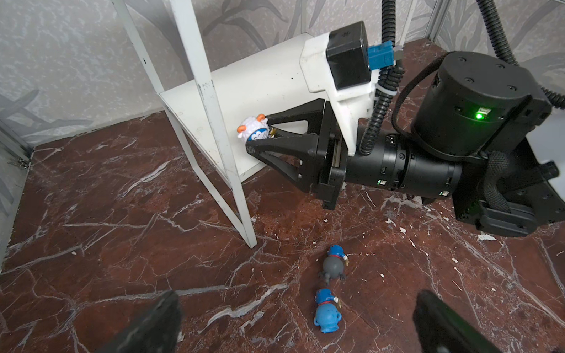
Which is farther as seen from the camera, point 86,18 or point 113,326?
point 86,18

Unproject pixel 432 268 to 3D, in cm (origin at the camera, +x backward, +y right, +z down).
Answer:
(-35.3, 22.8, 13.0)

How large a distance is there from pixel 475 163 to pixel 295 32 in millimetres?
587

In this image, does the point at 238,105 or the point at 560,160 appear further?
the point at 238,105

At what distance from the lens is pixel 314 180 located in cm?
23.2

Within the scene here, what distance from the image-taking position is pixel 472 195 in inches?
7.89

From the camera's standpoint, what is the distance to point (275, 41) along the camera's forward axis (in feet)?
2.083

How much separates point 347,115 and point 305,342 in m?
0.277

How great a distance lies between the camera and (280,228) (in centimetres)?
40.7

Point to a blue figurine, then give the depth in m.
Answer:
(326, 312), 0.307 m

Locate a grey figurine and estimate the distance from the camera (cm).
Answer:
(335,266), 33.9 cm

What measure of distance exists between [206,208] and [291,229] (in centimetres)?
15.6

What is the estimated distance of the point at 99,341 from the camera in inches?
13.06

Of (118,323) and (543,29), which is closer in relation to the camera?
(118,323)

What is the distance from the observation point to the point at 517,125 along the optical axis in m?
0.159

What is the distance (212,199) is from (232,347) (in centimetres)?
21.7

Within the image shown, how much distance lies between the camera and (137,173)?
0.490 m

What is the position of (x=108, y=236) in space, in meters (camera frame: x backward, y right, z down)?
(-0.417, -0.285, 0.092)

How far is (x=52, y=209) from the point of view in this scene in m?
0.454
